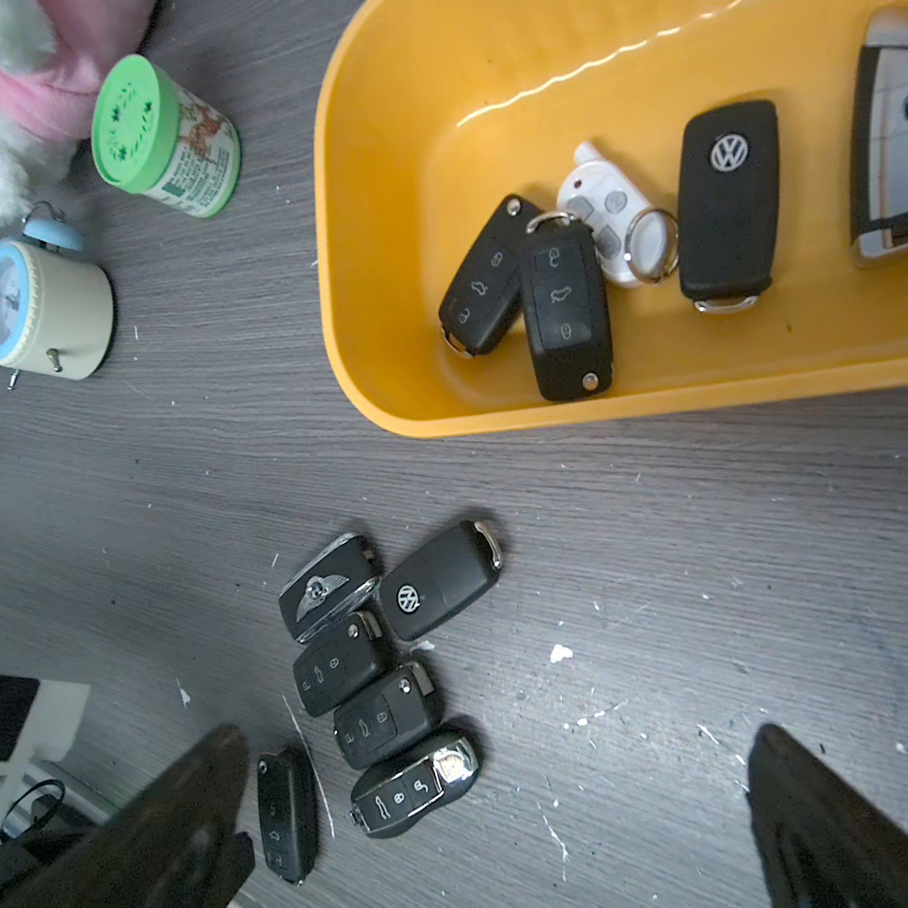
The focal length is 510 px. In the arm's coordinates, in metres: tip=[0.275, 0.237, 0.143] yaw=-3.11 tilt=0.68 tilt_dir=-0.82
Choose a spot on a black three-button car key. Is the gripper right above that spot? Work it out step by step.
Black three-button car key: pixel (480, 300)
Spot straight below the gripper: (665, 598)
Offset right in the image ≈ -0.073 m
Offset up in the image ≈ 0.118 m
Image right, in the arm's axes = (cos(yaw), sin(yaw)) = (cos(-3.11), sin(-3.11)) = (-1.000, -0.032)
Image up, in the arm's axes = (-sin(yaw), cos(yaw)) = (0.032, -1.000)
Move = offset right * image right + offset up * image up = -0.073 * (-1.000, -0.032) + 0.118 * (0.032, -1.000) = (0.077, -0.116) m
Target = tip + move = (0.275, 0.237) + (0.077, -0.116) = (0.352, 0.121) m
Distance to move = sqrt(0.077^2 + (-0.116)^2) = 0.139 m
Lined up (within 0.02 m)? 0.139 >= 0.02, so no
